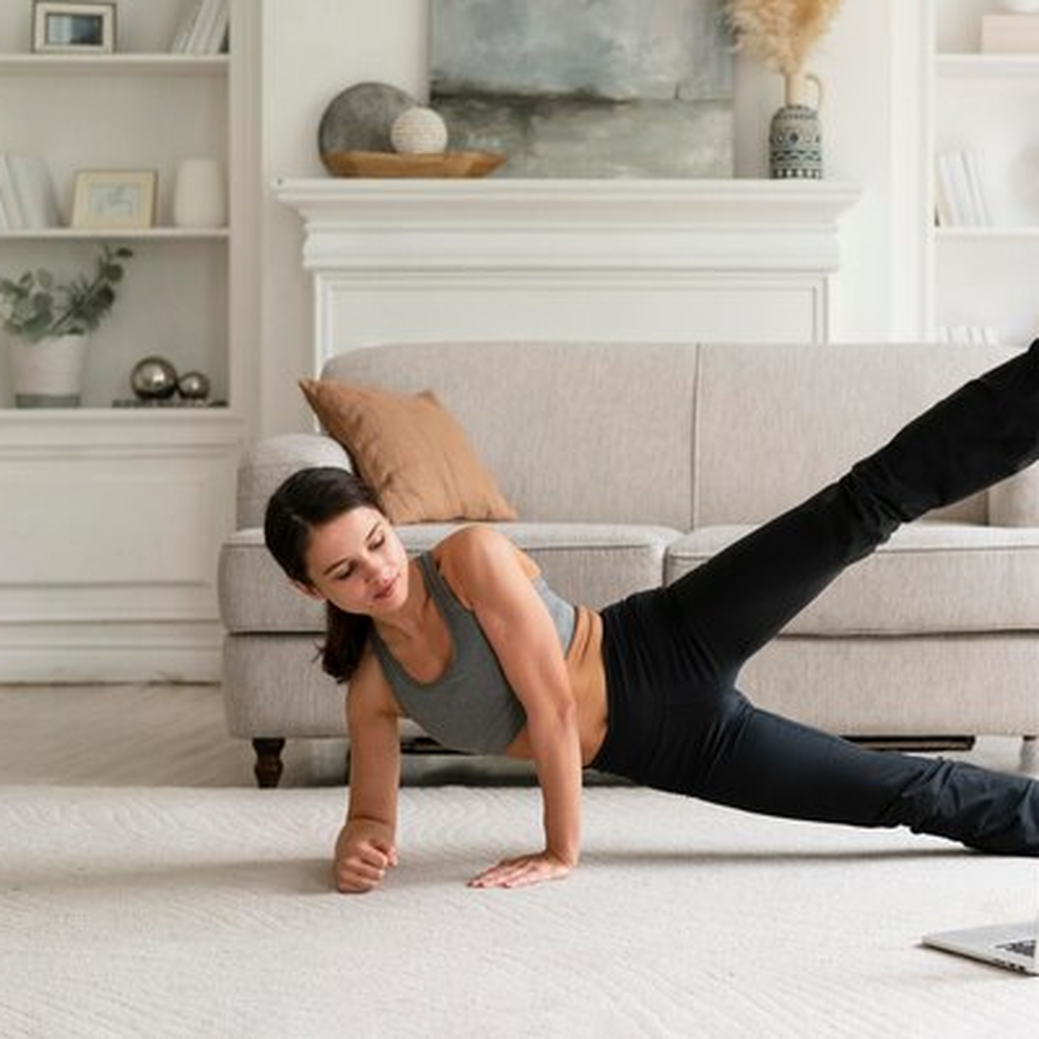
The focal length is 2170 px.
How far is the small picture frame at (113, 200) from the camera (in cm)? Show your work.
Endpoints: (71, 200), (156, 200)
Real size ≈ 23.0 cm
Apparent size = 156 - 71 = 85 px
Depth = focal length × real size / apparent size = 2170 × 23.0 / 85 = 587.2 cm
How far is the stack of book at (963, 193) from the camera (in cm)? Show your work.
Endpoints: (955, 148), (967, 228)
Real size ≈ 21.4 cm
Apparent size = √((967 - 955)² + (228 - 148)²) = 81 px
Depth = focal length × real size / apparent size = 2170 × 21.4 / 81 = 573.3 cm
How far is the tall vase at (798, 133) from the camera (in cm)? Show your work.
Endpoints: (807, 74), (807, 179)
Real size ≈ 26.7 cm
Apparent size = 179 - 74 = 105 px
Depth = focal length × real size / apparent size = 2170 × 26.7 / 105 = 551.8 cm
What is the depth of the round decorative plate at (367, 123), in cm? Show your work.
Endpoints: (328, 104), (418, 103)
Real size ≈ 23.2 cm
Apparent size = √((418 - 328)² + (104 - 103)²) = 90 px
Depth = focal length × real size / apparent size = 2170 × 23.2 / 90 = 559.4 cm
